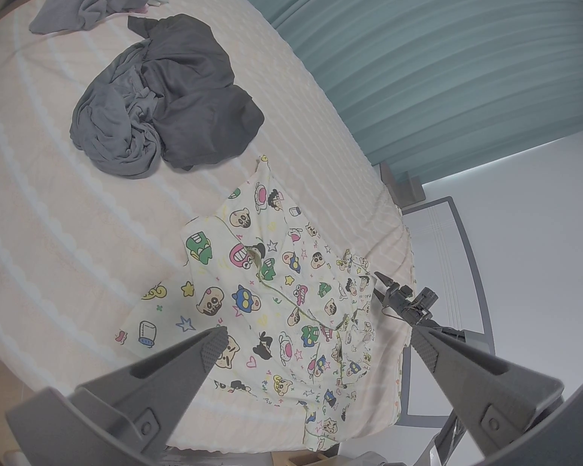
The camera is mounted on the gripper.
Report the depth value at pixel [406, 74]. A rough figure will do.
37 inches
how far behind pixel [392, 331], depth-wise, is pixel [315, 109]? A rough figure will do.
6 inches
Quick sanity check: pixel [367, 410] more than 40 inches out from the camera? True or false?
false
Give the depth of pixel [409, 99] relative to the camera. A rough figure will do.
42 inches
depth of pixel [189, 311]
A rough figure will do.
10 inches
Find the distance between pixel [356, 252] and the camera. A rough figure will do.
27 inches
